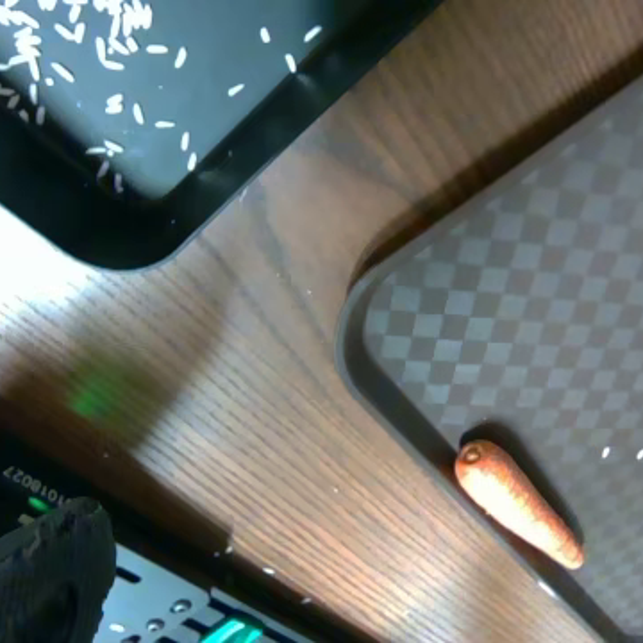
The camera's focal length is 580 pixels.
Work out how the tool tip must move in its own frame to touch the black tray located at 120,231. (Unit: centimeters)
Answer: left 8.8 centimeters, up 1.3 centimeters, forward 12.0 centimeters
